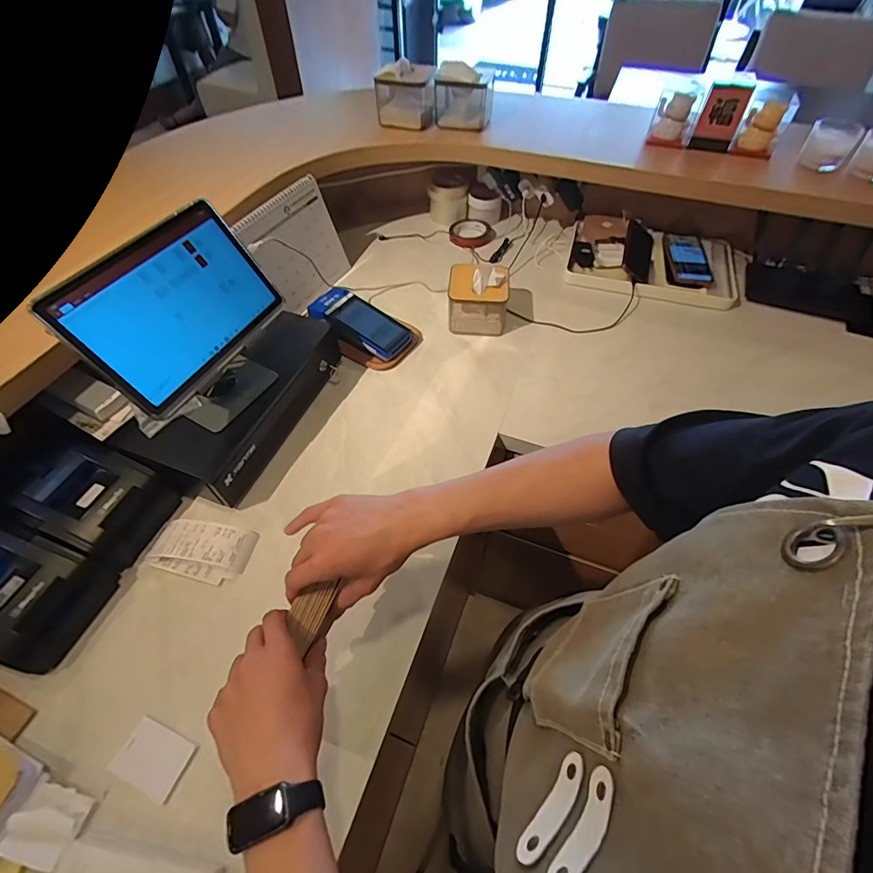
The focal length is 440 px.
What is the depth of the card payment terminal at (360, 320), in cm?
84.0
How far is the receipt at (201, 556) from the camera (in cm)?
60.3
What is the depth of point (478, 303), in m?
0.812
